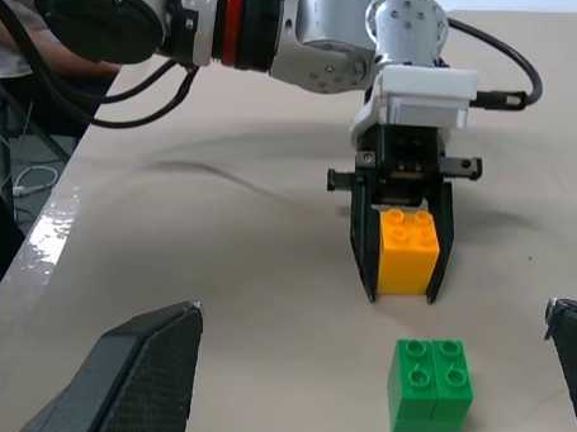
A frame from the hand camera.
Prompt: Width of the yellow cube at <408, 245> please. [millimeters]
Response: 31 mm

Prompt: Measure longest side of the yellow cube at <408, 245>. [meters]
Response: 0.046 m

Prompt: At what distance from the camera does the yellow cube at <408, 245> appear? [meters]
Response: 0.269 m

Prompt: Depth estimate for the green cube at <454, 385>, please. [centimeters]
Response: 20.3 cm

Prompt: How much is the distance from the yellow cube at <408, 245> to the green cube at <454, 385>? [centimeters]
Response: 8.9 cm

